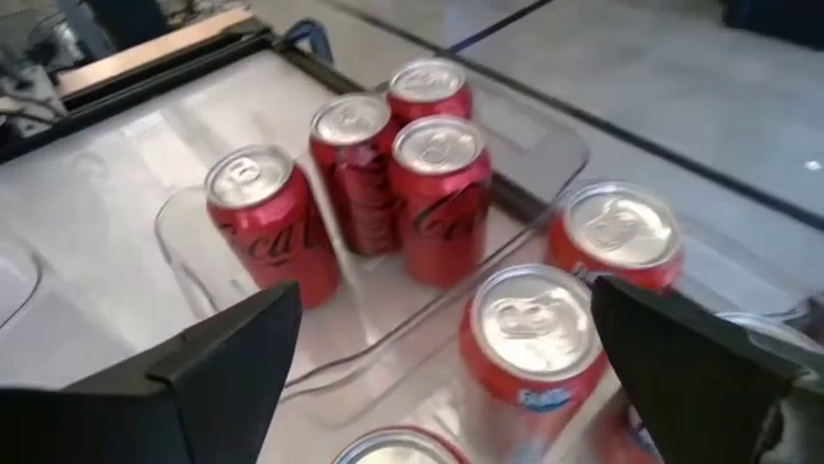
Input: Longest visible extent of the red cans @ (438,193) in cm?
Output: 12.3 centimetres.
Input: What width must the gripper clear to close on the red cans @ (438,193) in cm?
Output: The red cans @ (438,193): about 5.5 centimetres.
Input: What's the depth of the red cans @ (438,193) in this frame in cm?
Output: Maybe 24.6 centimetres.
Input: Determine the distance from the red cans @ (438,193) to the orange-red cans @ (534,328). Answer in cm.
Output: Looks like 9.9 centimetres.
Input: Checking: how far is the orange-red cans @ (534,328) from my camera right now in cm?
Output: Looks like 18.1 centimetres.
